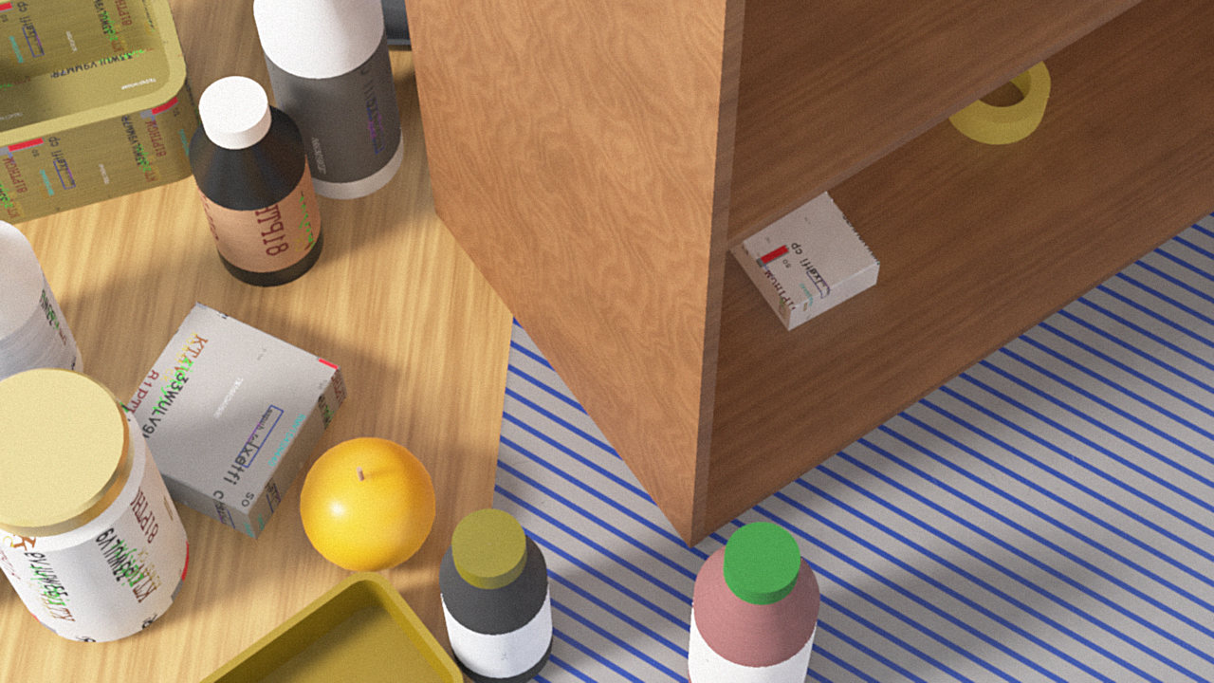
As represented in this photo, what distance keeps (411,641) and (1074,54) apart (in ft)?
1.492

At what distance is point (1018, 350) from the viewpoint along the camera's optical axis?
3.507 ft

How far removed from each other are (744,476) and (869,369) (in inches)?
3.24

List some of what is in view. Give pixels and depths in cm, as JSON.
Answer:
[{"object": "bottle", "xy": [754, 610], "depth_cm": 88.2}]

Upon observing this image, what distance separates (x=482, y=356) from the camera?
1.069m

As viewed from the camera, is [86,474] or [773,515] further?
[773,515]

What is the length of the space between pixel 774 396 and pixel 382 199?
0.223 m

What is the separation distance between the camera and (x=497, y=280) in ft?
3.510

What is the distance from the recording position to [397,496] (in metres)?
0.978

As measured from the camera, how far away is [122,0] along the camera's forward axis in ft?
3.656

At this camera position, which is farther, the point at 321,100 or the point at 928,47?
the point at 321,100

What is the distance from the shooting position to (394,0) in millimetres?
1164

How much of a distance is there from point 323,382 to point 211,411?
5.3 centimetres

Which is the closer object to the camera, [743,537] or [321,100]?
[743,537]

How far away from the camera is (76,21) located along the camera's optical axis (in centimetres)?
111.7

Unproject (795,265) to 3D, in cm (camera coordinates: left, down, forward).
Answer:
(-8.9, -3.6, 105.8)

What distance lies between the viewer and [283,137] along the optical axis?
1015 mm

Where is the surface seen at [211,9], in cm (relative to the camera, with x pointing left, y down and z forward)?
(20.7, -17.4, 116.7)
